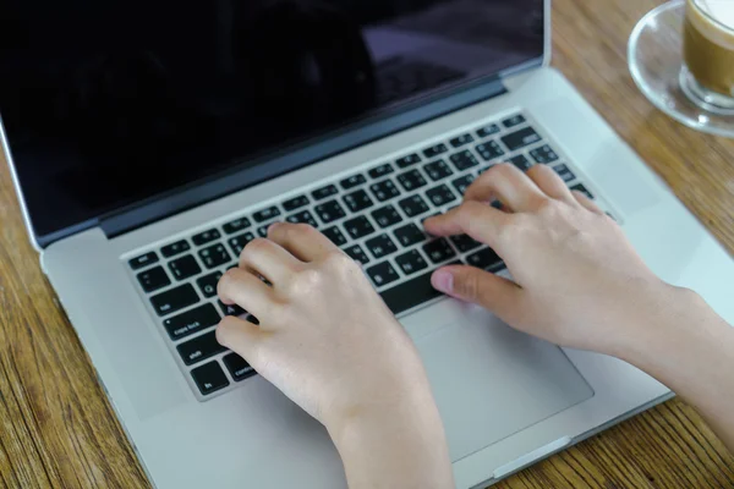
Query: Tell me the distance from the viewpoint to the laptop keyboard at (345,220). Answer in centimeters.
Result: Close to 80.6 cm.
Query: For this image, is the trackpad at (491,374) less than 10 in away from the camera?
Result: No.
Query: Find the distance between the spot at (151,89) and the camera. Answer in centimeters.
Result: The camera is 75.8 cm from the spot at (151,89).
